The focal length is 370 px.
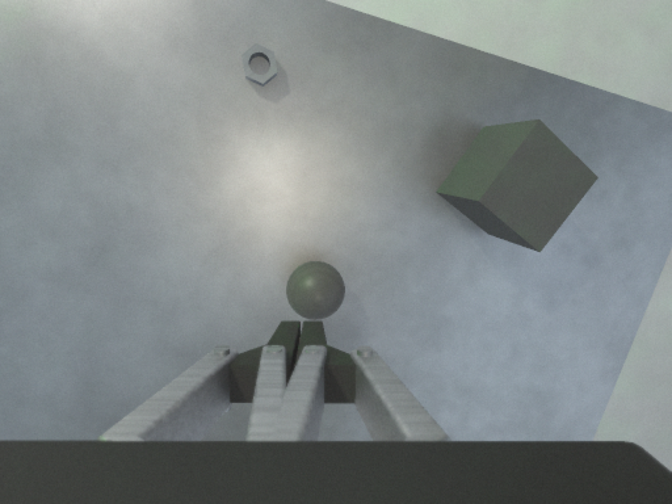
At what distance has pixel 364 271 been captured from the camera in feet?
0.909

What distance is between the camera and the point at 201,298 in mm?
259

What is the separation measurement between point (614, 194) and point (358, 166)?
21.5 centimetres

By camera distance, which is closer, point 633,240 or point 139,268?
point 139,268

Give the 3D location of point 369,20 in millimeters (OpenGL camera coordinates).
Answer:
(21, 147, -235)

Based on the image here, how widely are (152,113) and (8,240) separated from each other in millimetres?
119

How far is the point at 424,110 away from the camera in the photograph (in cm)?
25.6

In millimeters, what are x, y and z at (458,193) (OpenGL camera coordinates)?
(80, 38, -243)

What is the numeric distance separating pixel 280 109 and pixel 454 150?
126mm

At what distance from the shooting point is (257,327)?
0.272m

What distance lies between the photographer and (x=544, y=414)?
34.5 centimetres

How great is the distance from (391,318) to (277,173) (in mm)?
140

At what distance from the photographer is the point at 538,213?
227 millimetres

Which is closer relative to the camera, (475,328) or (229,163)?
(229,163)

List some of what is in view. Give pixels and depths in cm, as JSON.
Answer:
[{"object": "ball", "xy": [315, 290], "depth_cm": 23.2}, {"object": "cube", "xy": [517, 183], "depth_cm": 22.0}, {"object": "nut", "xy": [265, 54], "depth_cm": 22.0}]

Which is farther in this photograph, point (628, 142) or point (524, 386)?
point (524, 386)

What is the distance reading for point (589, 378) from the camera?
0.345 meters

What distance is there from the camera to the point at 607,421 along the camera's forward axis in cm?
36.5
